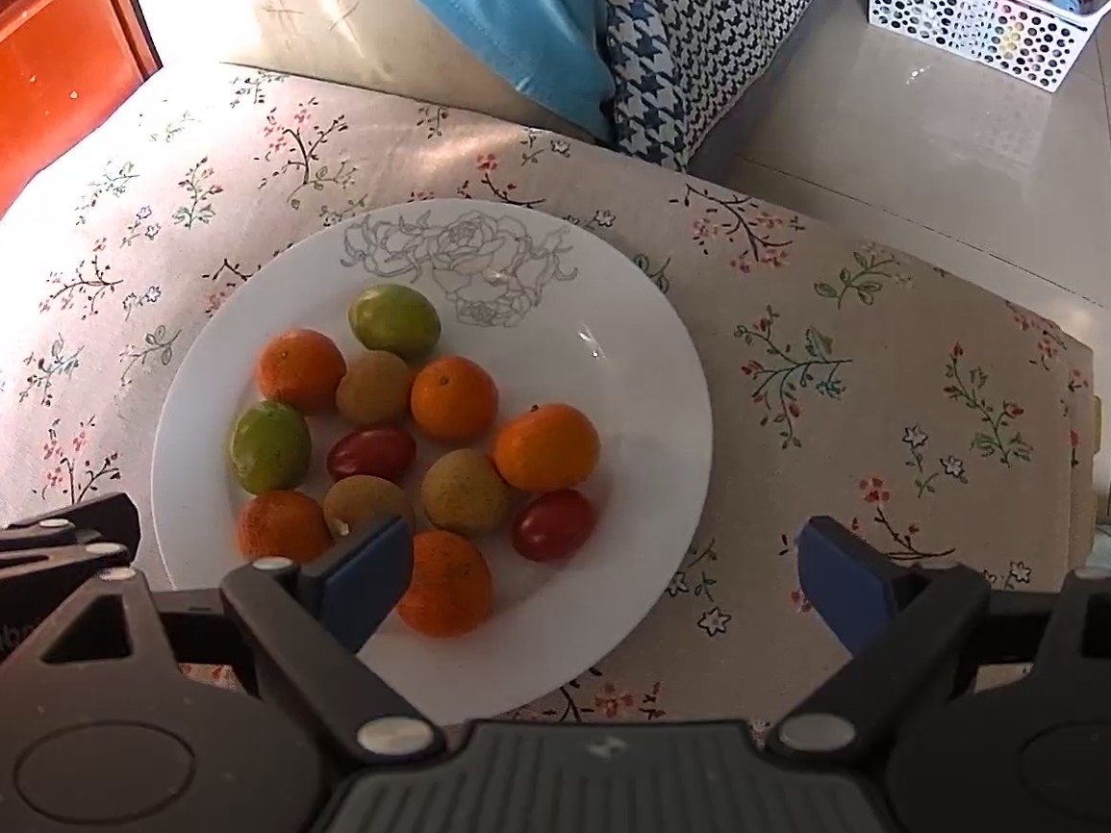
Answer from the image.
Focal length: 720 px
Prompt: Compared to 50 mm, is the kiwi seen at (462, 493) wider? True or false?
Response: false

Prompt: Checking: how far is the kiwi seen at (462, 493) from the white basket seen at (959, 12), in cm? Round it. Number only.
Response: 107

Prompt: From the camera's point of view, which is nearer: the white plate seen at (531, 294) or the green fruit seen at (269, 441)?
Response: green fruit

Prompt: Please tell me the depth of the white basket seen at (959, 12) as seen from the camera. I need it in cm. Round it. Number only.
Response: 91

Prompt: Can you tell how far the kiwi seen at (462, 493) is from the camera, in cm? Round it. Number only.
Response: 21

